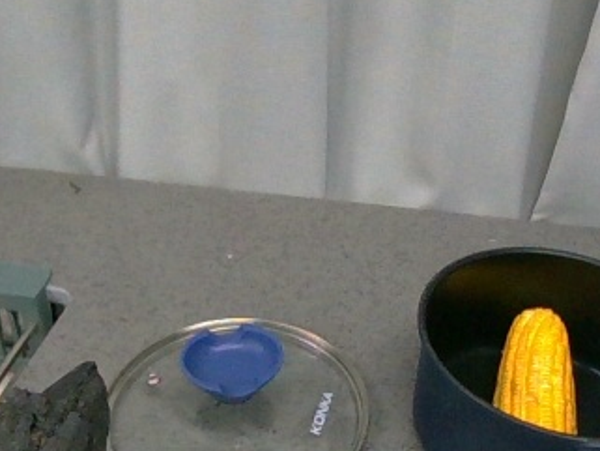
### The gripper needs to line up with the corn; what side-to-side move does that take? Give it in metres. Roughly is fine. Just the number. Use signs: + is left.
-0.10

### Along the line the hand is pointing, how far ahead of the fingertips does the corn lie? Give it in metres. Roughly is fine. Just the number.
0.25

